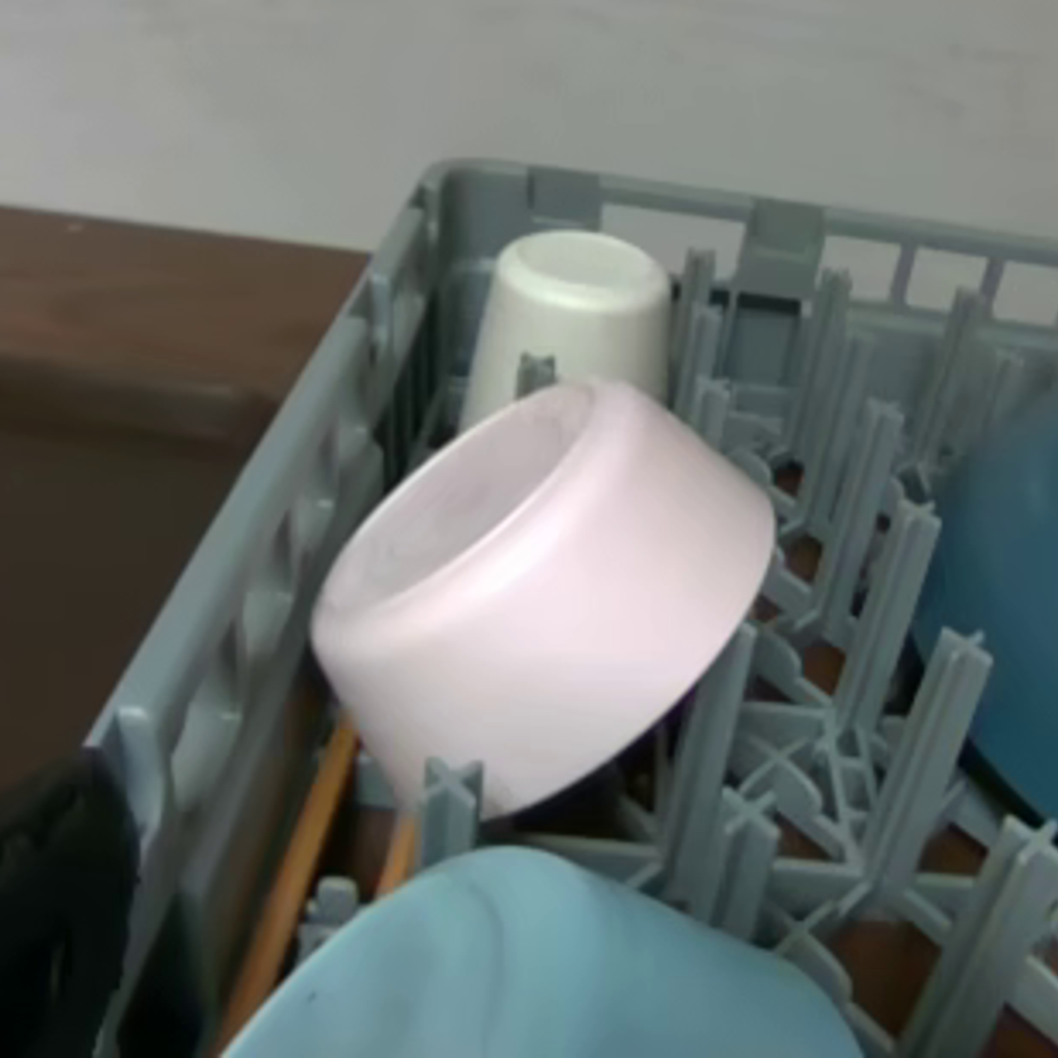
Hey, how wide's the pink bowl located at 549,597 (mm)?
103 millimeters
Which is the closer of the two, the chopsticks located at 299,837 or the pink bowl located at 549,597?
The pink bowl
